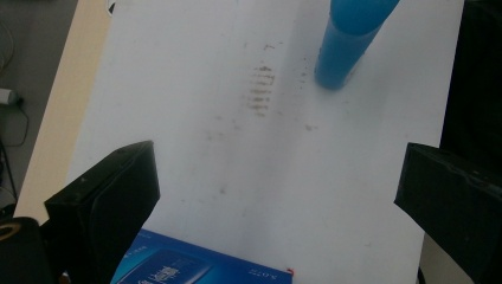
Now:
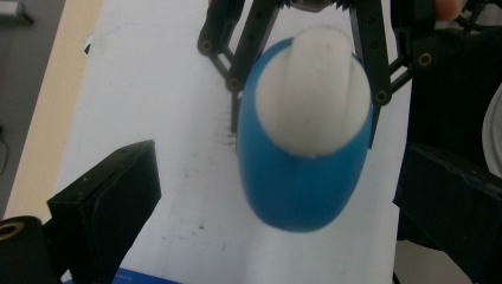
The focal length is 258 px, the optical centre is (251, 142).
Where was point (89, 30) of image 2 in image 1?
out of view
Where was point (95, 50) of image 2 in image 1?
[120, 8]
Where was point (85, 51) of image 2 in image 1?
[110, 10]
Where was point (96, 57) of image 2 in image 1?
[121, 15]
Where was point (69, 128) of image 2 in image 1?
[91, 86]
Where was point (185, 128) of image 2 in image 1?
[209, 90]
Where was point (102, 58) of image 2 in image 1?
[127, 16]
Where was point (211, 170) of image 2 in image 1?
[234, 134]
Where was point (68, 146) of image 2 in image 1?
[90, 104]
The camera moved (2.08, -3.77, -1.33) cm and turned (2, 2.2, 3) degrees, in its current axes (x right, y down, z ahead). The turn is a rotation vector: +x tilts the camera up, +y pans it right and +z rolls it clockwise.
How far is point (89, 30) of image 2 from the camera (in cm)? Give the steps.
In image 1: out of view, so can't triangulate
Estimated depth ≈ 45.0 cm
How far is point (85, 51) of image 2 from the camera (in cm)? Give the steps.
In image 1: (110, 10)
Lens distortion: small
Without the rotation = (110, 10) rotated by (-2, -2.2, -3) degrees = (93, 26)
Shift in y = 26 - 51 = -25 px
Pixels from centre = 26 - 142 = -116 px
Depth = (focal length · move down - pixels from centre · move ahead) / shift = (258 · (-3.77) - (-116) · (-1.33)) / (-25) = (-972.66 - 154.28) / (-25) = -1126.94 / (-25) = 45.1 cm
